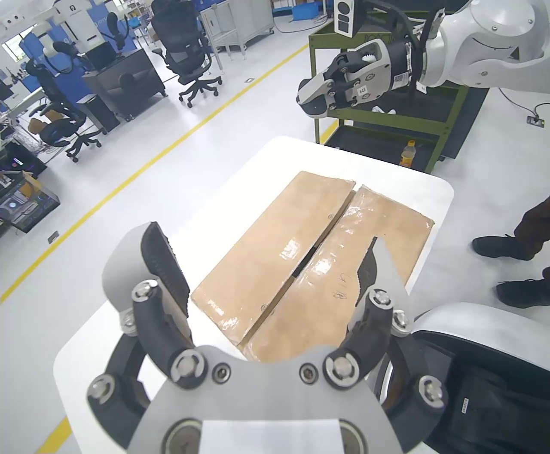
Taking depth into account, what's the distance between the spot at pixel (56,56) and the small bottle at (407,154) (mm)? A rough figure will do. Number only. 4335
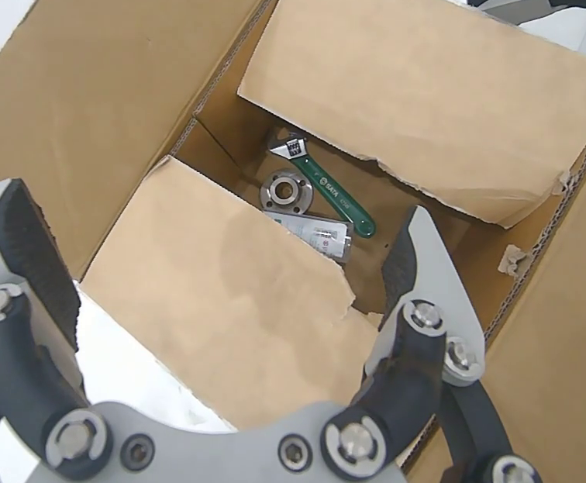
Taking depth into account, what's the distance between the spot at pixel (22,358) and the green wrench at (328,192) (mm)? A rough figure will do. Number only. 348
